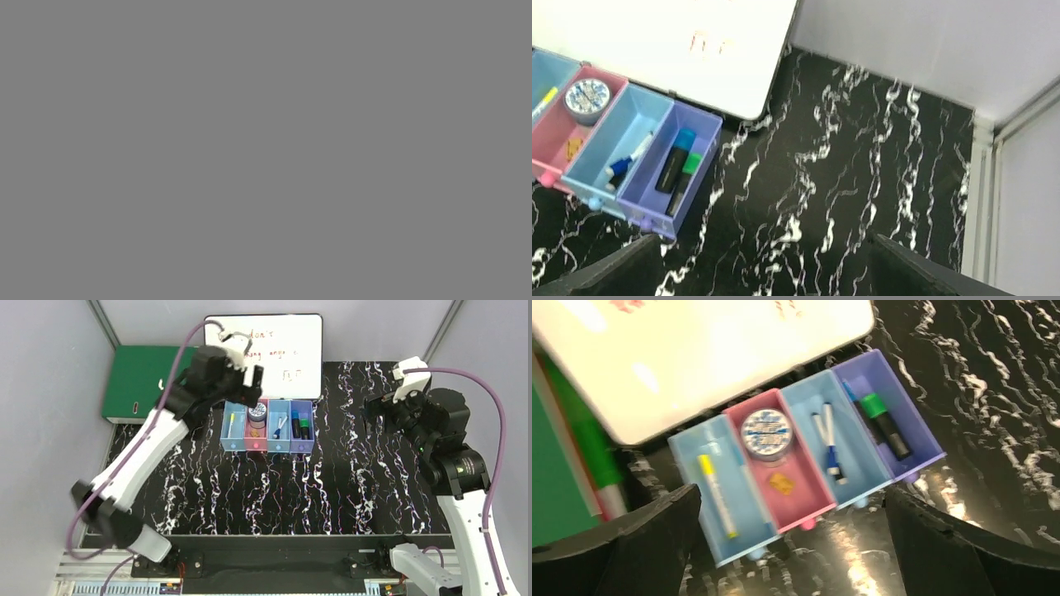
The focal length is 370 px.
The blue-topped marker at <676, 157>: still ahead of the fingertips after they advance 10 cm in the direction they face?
yes
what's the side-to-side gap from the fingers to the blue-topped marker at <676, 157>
12.8 cm to the left
